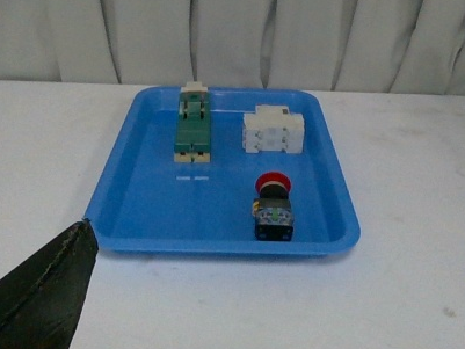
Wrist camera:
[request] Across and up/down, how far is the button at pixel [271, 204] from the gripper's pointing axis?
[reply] Right 1.1 in, down 8.8 in.
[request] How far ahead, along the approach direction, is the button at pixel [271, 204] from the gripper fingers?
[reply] 11.0 in.
